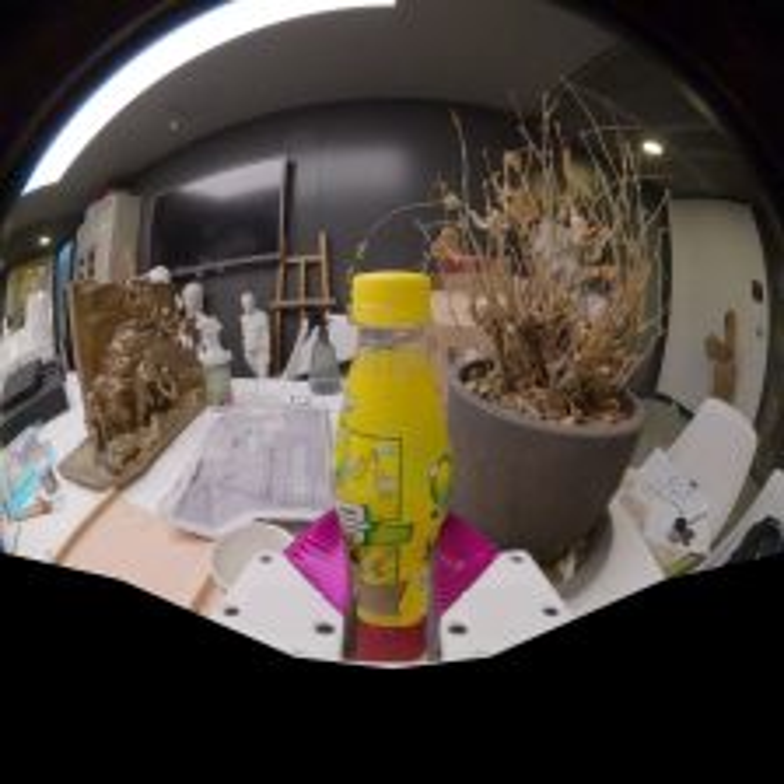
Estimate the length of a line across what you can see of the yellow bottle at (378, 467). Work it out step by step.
Actual span ~ 4.5 cm
Edges: (334, 467), (449, 467)
Apparent span = 449 - 334 = 115 px
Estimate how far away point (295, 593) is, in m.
0.076
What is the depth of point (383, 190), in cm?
195.9
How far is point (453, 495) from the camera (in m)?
0.313
